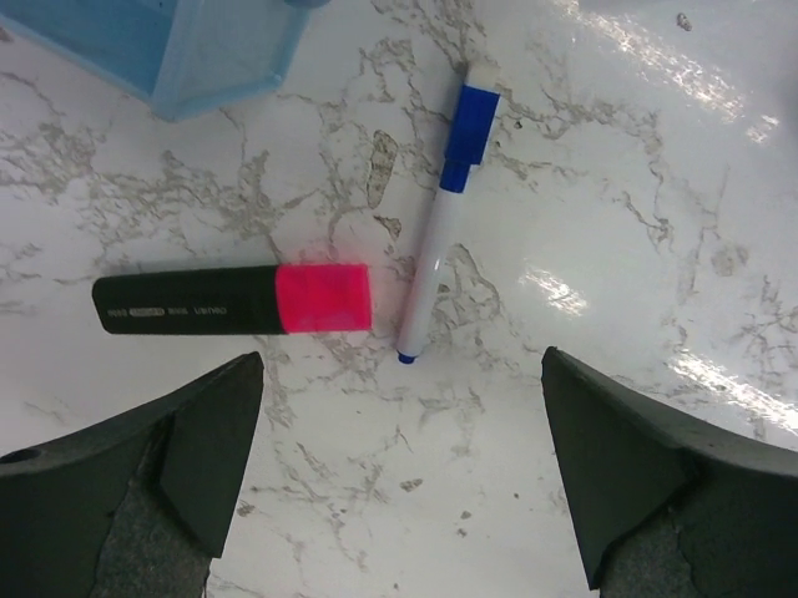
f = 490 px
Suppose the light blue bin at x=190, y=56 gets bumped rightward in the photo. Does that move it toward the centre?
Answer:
yes
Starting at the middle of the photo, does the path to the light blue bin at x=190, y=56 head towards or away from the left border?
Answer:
towards
